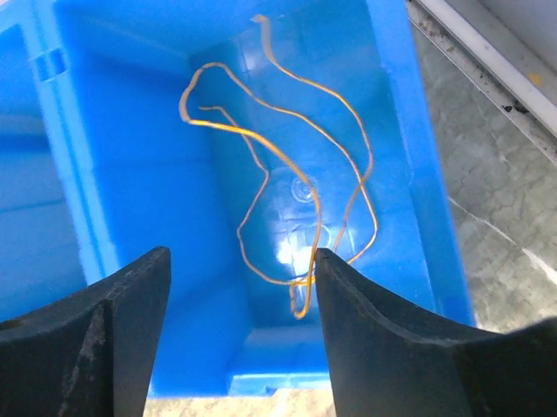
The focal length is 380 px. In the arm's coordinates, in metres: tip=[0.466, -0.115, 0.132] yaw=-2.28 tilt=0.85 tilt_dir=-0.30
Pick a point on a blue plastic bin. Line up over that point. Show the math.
Blue plastic bin: pixel (34, 234)
Where the gripper would land: (314, 218)
Gap right in the picture ≈ -0.221 m
Gap up in the picture ≈ -0.022 m
Picture right, in the arm's axes = (cos(yaw), sin(yaw)) = (cos(-2.28), sin(-2.28)) = (-0.651, -0.759)
Picture up, in the arm's axes = (-sin(yaw), cos(yaw)) = (0.759, -0.651)
Move = gap right × picture right + gap up × picture up = -0.221 × (-0.651, -0.759) + (-0.022) × (0.759, -0.651) = (0.127, 0.182) m
New position = tip + move = (0.466, -0.115) + (0.127, 0.182) = (0.593, 0.067) m
Distance to move = √(0.127² + 0.182²) = 0.222 m
Lined up already (within 0.02 m)? 0.222 ≥ 0.02, so no
